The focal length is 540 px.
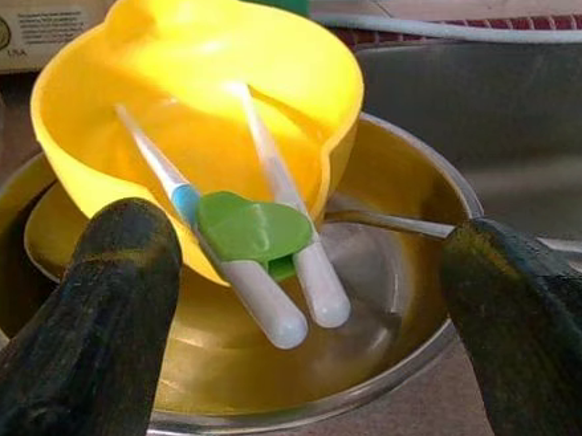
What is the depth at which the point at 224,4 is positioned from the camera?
220 mm

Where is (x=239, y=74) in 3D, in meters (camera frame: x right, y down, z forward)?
(-0.022, -0.061, 0.230)

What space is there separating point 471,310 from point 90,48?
17.2 cm

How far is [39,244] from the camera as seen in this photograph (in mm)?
178

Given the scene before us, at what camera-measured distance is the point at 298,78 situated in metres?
0.22

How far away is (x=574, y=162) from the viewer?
1.722 feet

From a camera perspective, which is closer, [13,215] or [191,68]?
[13,215]

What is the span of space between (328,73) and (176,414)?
0.14 m

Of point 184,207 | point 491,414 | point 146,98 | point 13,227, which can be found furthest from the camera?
point 146,98

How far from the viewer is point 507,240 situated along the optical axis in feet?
0.29

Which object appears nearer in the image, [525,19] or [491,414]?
[491,414]

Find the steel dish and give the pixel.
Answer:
(8, 331)

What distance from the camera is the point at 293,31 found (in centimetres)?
21.4

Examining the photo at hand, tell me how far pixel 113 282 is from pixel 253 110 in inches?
5.50

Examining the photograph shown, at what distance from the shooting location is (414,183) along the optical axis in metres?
0.21

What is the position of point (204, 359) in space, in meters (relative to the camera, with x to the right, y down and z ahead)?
(-0.027, 0.044, 0.166)

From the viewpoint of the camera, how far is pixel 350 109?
0.18m

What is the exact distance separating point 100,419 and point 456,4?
49.3cm
